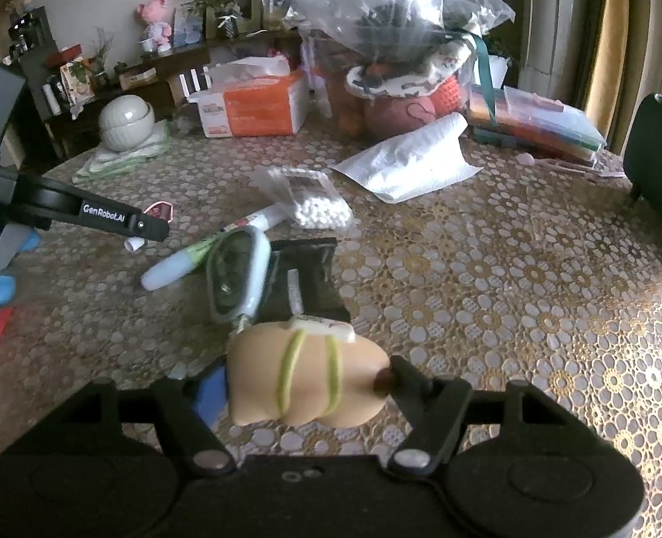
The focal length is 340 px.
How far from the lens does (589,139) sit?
0.323m

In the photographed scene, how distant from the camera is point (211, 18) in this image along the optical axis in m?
1.397

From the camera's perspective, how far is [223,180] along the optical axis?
1.150 ft

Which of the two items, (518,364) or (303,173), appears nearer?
(518,364)

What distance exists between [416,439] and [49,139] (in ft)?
9.252

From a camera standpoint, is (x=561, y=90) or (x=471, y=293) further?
(x=561, y=90)

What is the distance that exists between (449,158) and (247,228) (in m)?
0.216

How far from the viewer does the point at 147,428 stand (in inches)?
6.19

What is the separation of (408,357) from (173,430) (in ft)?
0.522

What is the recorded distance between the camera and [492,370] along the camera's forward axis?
187 millimetres

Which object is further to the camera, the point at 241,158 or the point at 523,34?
the point at 523,34

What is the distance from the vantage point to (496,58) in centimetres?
118.5

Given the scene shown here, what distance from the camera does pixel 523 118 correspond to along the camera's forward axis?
35.1cm

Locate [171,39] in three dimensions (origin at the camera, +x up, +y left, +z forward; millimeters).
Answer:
(1357, 908, 1504)

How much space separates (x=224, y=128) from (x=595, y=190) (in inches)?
19.00

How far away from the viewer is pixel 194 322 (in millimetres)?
224

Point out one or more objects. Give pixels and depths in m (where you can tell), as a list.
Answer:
- beige squishy toy (266,376): 0.117 m
- black packet (307,276): 0.211 m
- pink tube (162,210)

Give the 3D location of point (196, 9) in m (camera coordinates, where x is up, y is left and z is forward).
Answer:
(1.474, 0.724, 1.394)
